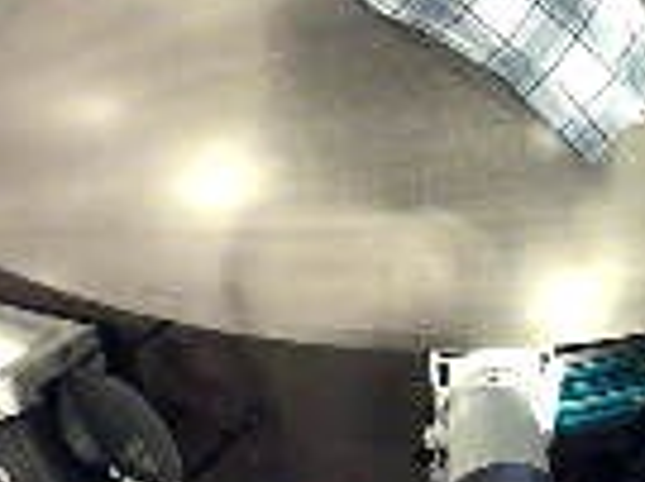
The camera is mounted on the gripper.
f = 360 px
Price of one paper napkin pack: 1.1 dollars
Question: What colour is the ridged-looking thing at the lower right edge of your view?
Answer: It is teal, or blue-green.

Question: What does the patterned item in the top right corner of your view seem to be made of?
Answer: Fabric, it seems.

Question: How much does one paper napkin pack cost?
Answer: One paper napkin pack costs 1.1 dollars.

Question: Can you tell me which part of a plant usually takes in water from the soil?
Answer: The roots usually take in water from the soil.

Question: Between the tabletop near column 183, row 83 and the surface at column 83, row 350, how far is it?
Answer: 147.9cm.

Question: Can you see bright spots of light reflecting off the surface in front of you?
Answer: Yes, you can.

